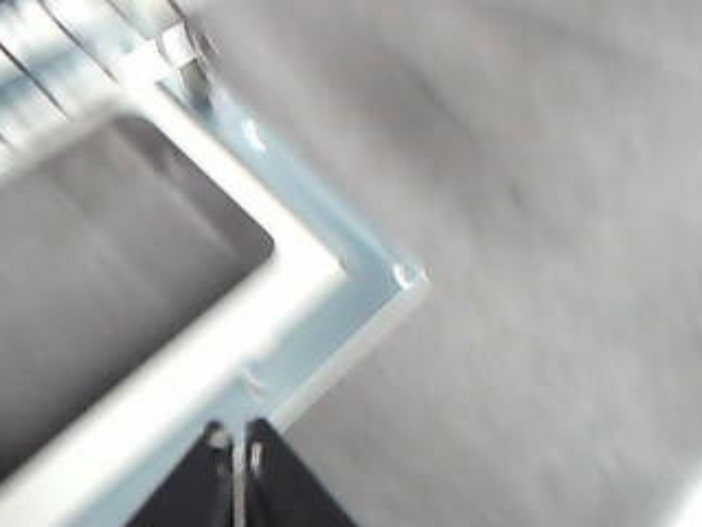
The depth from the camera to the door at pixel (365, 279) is 0.367 metres.
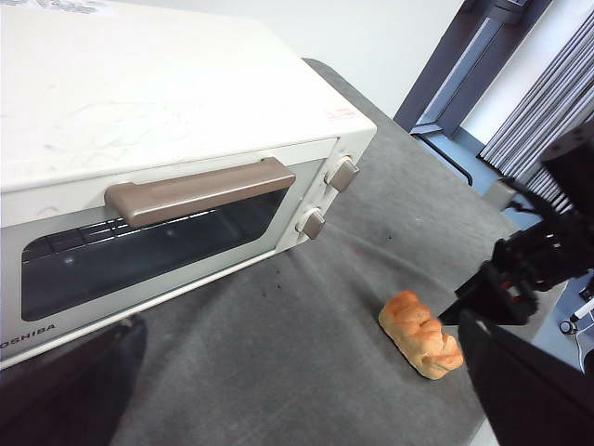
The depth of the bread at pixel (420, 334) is 0.478 metres.
